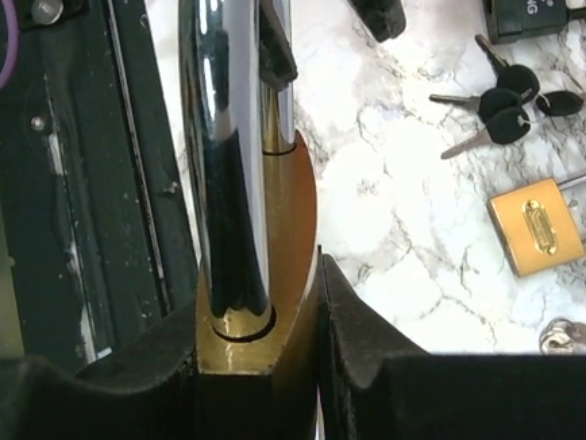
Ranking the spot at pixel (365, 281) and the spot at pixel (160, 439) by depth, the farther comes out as the spot at pixel (365, 281).
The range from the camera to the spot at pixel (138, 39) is 44.5 cm.
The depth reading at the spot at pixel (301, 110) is 40.6 cm.
